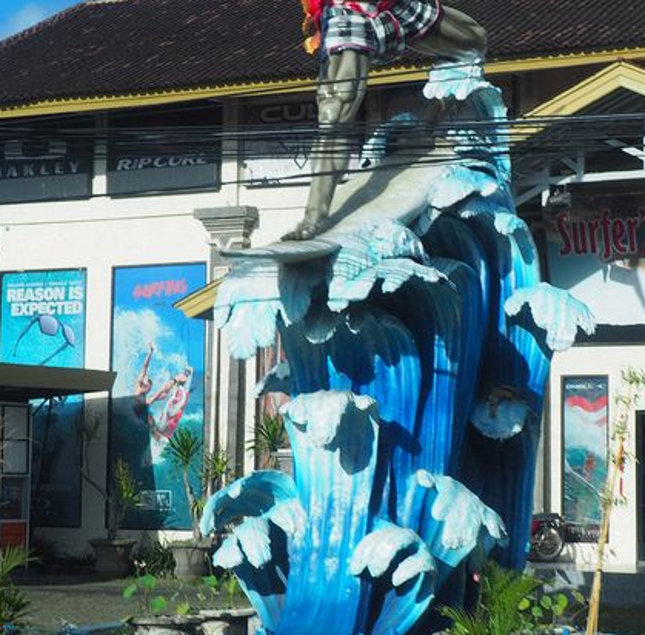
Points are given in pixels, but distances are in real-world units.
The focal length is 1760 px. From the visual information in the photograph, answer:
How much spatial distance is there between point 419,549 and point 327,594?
953mm

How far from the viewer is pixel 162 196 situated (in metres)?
32.5

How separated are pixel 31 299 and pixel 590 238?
10.9 metres

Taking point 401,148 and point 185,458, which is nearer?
point 401,148

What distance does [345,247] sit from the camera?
52.0 ft

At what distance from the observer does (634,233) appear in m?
29.0

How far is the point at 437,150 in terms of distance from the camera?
60.2 feet

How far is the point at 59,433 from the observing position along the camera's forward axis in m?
33.2

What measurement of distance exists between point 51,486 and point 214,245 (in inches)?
224

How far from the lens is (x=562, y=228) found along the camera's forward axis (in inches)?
1166

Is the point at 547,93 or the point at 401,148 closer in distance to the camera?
the point at 401,148

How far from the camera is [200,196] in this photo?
106ft

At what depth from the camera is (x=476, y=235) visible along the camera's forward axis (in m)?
17.7

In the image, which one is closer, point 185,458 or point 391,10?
point 391,10

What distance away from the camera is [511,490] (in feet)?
58.7

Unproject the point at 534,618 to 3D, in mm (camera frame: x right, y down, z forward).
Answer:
(1818, 2574, 15065)

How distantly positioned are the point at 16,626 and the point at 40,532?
16354mm

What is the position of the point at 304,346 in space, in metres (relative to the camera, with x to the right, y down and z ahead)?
(-0.17, 0.27, 16.49)

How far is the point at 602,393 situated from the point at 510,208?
12167 mm

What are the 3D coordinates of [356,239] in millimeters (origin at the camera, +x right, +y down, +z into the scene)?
(310, -712, 16061)

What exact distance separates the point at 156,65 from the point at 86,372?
5.75 m
